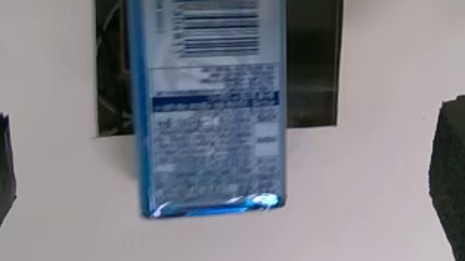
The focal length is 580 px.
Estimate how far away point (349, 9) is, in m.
0.17
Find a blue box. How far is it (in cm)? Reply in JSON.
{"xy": [213, 83], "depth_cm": 14.3}
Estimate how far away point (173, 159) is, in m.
0.14
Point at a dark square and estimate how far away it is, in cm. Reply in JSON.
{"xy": [316, 31], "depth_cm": 16.8}
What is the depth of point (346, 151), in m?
0.18
